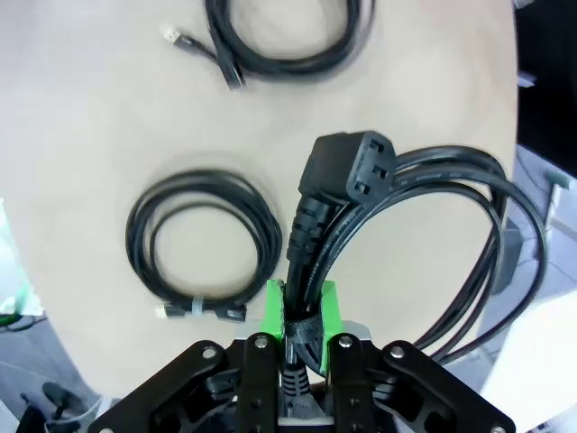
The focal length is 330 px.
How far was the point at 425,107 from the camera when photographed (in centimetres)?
28.0

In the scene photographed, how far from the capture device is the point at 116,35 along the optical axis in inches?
9.04

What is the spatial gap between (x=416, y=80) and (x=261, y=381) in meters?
0.29

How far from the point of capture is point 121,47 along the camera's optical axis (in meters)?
0.23

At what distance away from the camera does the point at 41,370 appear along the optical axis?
1513 millimetres

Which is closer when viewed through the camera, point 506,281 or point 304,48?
point 304,48

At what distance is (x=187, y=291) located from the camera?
0.34 m

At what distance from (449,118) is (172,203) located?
28.2 centimetres

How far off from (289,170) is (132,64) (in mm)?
176

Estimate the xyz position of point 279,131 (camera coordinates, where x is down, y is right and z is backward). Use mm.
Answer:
(-82, -10, -280)

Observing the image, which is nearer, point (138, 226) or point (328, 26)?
point (328, 26)

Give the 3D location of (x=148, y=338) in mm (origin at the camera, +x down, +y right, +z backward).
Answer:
(141, -177, -362)

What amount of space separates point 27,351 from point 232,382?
2.25 metres

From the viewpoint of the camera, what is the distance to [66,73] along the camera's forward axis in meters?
0.24

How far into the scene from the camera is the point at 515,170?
1268mm

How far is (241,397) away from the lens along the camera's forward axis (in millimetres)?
79

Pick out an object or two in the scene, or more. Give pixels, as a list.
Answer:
- thick cord [343, 171]

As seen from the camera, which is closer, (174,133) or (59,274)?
(174,133)
